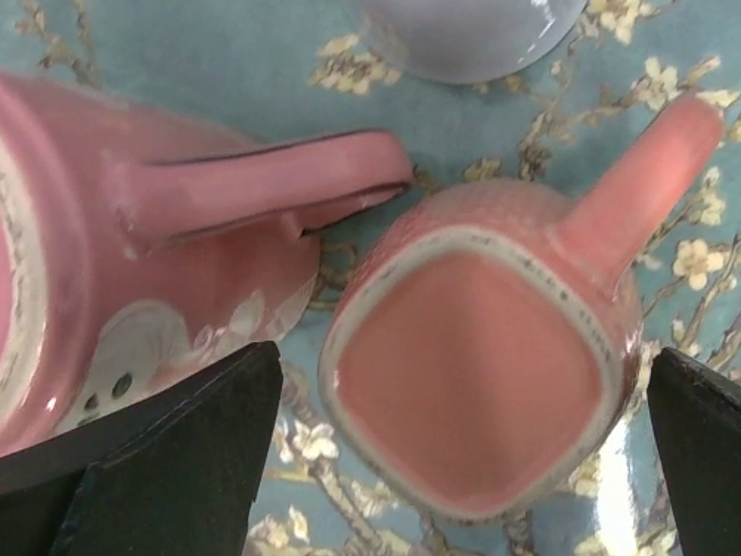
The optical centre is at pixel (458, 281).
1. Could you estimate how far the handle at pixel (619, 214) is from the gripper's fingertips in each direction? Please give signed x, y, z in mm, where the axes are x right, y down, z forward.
[34, -33, -16]
